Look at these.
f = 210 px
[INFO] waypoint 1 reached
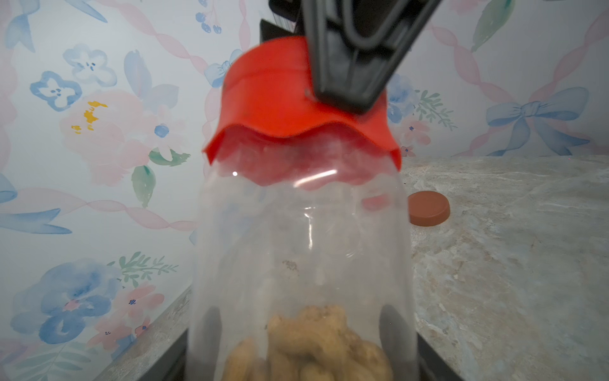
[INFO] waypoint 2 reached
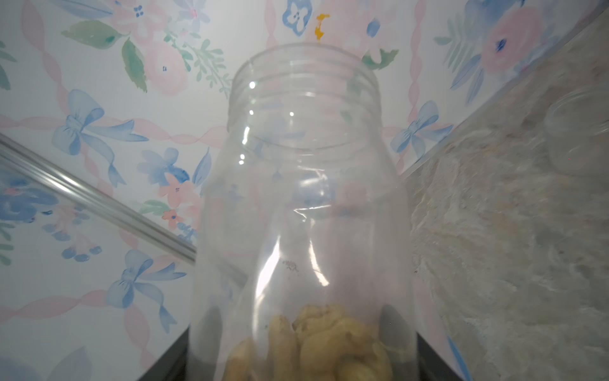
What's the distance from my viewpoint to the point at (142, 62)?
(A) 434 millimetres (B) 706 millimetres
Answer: (A) 434 millimetres
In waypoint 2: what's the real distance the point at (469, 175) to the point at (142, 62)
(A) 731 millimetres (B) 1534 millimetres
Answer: (A) 731 millimetres
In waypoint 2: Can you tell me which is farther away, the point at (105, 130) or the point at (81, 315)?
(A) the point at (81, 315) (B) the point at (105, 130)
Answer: (B) the point at (105, 130)
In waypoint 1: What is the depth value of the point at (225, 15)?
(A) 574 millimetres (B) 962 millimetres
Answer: (A) 574 millimetres
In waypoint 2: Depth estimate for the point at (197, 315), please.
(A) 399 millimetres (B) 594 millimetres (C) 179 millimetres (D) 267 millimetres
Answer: (D) 267 millimetres
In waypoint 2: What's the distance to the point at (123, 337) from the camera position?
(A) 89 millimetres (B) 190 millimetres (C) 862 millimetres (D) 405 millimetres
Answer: (D) 405 millimetres
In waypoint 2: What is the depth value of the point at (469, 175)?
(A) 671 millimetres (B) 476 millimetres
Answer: (B) 476 millimetres
